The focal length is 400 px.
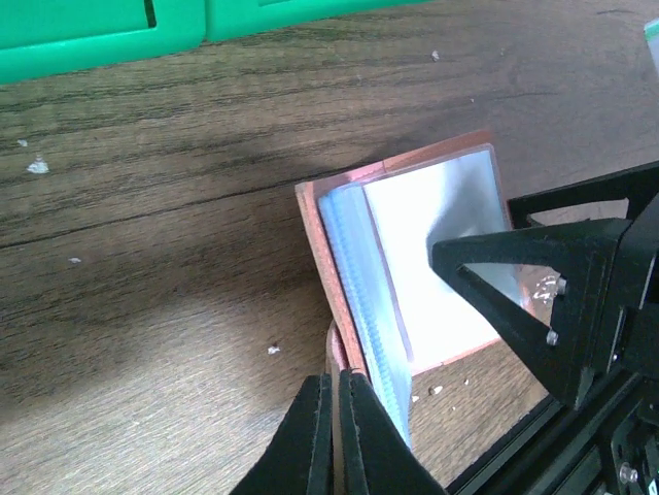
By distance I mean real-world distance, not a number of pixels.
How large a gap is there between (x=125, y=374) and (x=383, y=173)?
0.130 metres

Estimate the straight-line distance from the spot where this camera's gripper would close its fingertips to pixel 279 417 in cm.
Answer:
8.1

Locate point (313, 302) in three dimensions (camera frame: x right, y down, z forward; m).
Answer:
(-0.009, 0.022, 0.176)

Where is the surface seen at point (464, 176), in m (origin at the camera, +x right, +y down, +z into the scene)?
(0.063, -0.035, 0.192)

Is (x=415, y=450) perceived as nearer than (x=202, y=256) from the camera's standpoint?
No

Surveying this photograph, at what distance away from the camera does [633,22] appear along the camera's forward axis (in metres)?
0.355

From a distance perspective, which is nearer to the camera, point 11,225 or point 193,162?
point 11,225

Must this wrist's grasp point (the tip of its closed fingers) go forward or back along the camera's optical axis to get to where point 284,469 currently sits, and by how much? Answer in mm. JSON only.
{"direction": "back", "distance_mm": 39}

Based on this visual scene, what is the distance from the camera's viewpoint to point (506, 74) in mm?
254

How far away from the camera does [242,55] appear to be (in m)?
0.160

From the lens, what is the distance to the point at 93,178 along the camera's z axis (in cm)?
13.2

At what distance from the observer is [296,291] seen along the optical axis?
171mm

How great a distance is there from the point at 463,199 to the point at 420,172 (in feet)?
0.089

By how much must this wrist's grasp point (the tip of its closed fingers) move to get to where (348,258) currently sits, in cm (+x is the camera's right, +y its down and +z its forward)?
(0.4, -3.2, 2.9)

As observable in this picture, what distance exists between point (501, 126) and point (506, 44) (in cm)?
5.4

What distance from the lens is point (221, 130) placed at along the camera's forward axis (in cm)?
15.5

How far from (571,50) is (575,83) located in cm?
2.5

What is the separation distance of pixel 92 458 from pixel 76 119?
110 mm

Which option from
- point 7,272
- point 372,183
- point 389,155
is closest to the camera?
point 7,272

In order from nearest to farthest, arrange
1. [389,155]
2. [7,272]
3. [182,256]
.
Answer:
[7,272] < [182,256] < [389,155]

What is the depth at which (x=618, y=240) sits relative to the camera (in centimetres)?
11.5

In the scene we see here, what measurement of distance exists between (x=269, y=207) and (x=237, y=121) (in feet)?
0.118

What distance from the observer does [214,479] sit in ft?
0.495

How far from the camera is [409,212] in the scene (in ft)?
0.604

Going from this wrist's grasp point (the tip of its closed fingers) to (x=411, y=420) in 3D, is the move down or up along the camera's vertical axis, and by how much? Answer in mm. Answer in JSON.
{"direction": "down", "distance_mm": 51}

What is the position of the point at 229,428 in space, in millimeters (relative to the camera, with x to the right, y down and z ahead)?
(-40, 68, 154)
